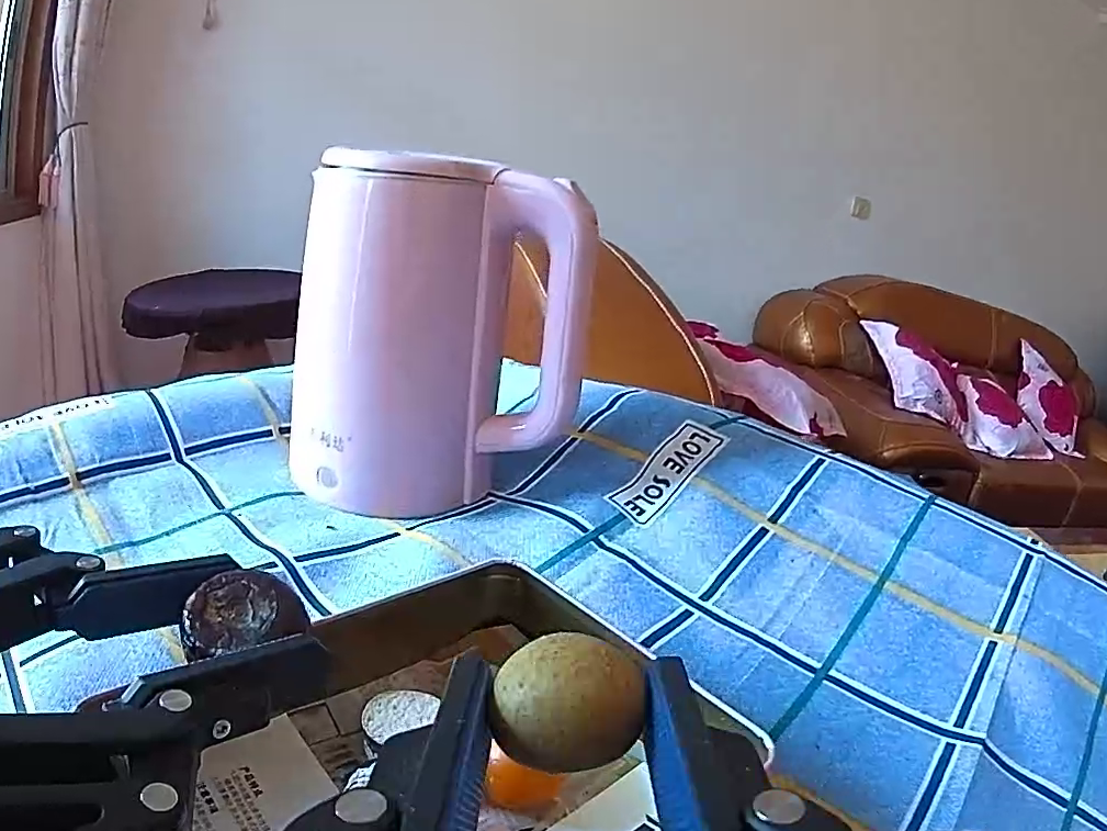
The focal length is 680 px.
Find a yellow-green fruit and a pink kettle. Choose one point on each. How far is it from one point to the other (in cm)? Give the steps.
Yellow-green fruit: pixel (567, 699), depth ≈ 10.6 cm
Pink kettle: pixel (397, 433), depth ≈ 38.7 cm
Gap in the image plane ≈ 12.1 cm
Depth gap = 38.7 − 10.6 = 28.1 cm
Total distance = √(gap in the image plane² + depth gap²) = √(12.1² + 28.1²) = 30.6 cm
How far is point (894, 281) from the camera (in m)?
2.39
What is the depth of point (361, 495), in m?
0.40
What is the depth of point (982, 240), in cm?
254.2
